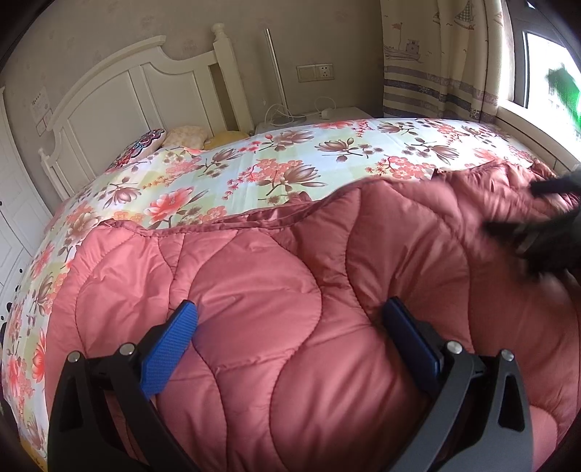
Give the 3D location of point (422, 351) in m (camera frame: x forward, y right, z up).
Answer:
(0.067, 0.051, -0.043)

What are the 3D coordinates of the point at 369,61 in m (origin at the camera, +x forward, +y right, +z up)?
(0.758, 0.378, 0.836)

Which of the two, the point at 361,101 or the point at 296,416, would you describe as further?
the point at 361,101

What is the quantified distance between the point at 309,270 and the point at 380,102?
1.143 metres

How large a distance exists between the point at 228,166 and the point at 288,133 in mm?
132

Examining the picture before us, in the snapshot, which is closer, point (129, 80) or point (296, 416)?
point (296, 416)

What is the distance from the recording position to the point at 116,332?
93mm

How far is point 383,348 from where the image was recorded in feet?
0.287

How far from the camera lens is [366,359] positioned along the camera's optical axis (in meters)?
0.084

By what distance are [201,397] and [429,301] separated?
117 mm

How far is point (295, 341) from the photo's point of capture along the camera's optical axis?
9.3cm

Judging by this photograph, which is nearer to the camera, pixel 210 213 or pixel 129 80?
pixel 210 213

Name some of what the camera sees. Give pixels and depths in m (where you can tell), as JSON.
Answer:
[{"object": "nightstand", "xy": [312, 122]}, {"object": "bright window", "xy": [548, 73]}, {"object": "floral bedsheet", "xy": [254, 171], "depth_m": 0.293}, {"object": "white headboard", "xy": [120, 94]}, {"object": "wall socket", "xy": [315, 73], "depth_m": 0.810}]

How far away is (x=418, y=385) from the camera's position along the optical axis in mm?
64

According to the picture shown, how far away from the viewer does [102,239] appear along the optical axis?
12.6cm

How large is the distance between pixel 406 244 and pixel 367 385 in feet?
0.254

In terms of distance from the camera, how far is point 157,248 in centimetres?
14.4

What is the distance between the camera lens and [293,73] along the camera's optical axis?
0.807 metres
